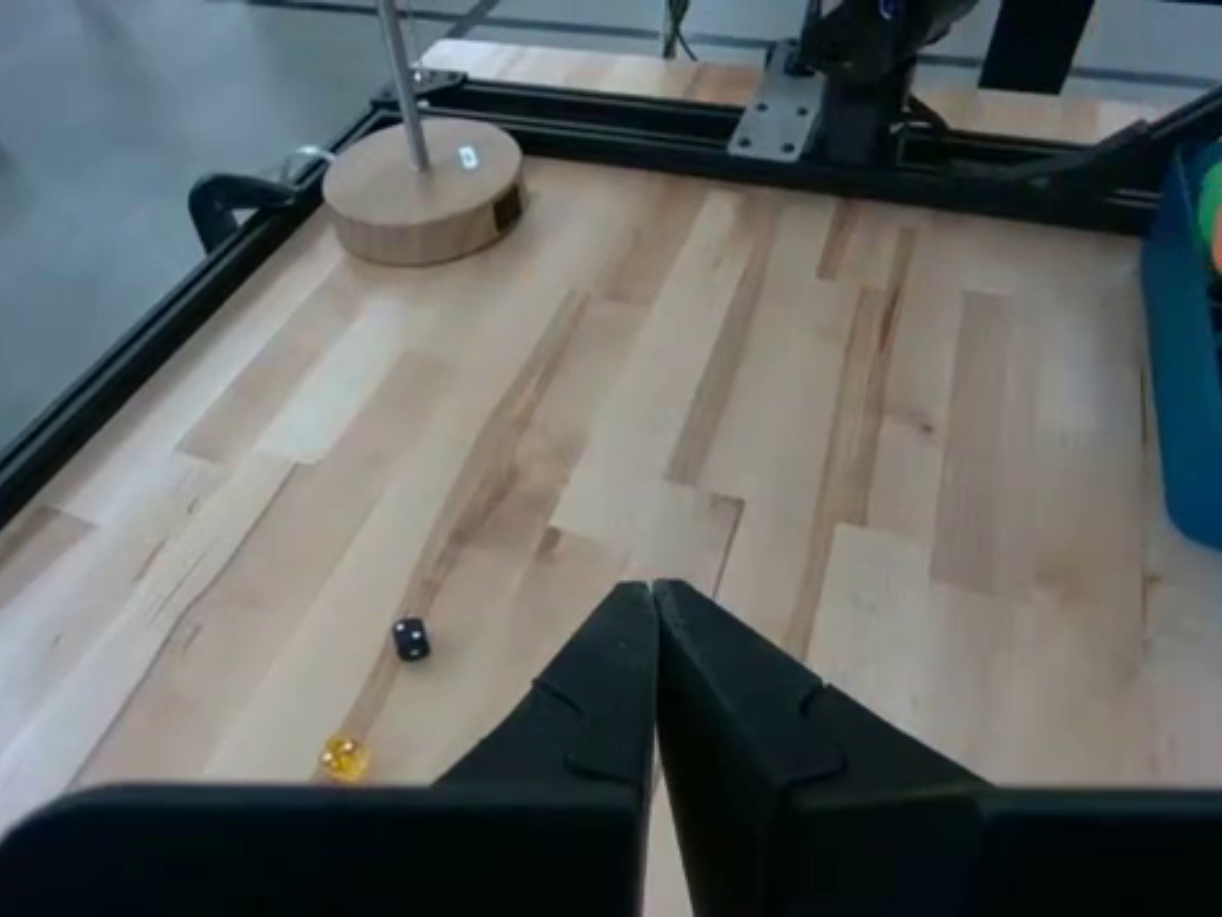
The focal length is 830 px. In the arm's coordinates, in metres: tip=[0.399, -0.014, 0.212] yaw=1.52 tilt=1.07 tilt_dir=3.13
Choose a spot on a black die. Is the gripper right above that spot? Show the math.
Black die: pixel (408, 632)
Spot straight below the gripper: below the picture
Error right in the picture ≈ -0.098 m
Error up in the picture ≈ 0.123 m
Picture right, in the arm's axes = (cos(yaw), sin(yaw)) = (cos(1.52), sin(1.52)) = (0.051, 0.999)
Picture up, in the arm's axes = (-sin(yaw), cos(yaw)) = (-0.999, 0.051)
Move = error right × picture right + error up × picture up = -0.098 × (0.051, 0.999) + 0.123 × (-0.999, 0.051) = (-0.128, -0.092) m
Target = tip + move = (0.399, -0.014) + (-0.128, -0.092) = (0.271, -0.106) m
Length of the move = √((-0.128)² + (-0.092)²) = 0.158 m
Lined up (within 0.02 m)? 0.158 ≥ 0.02, so no
